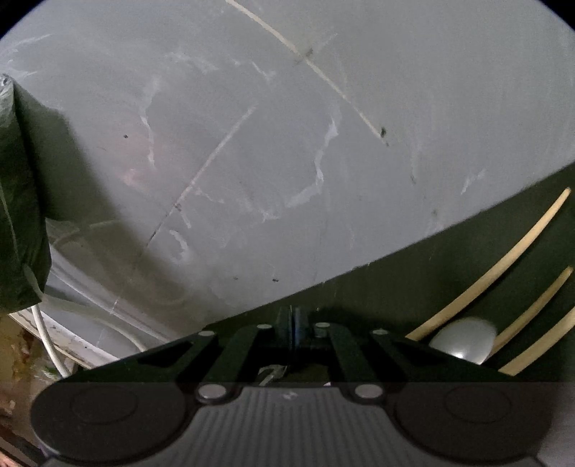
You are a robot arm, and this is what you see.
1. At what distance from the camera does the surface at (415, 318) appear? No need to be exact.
I'd estimate 14 centimeters.
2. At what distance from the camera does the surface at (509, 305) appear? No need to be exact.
I'd estimate 10 centimeters.
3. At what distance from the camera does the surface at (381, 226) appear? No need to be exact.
I'd estimate 17 centimeters.
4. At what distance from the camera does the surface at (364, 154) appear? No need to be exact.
I'd estimate 13 centimeters.
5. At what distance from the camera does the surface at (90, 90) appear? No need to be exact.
I'd estimate 11 centimeters.
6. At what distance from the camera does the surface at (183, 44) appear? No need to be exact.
I'd estimate 10 centimeters.
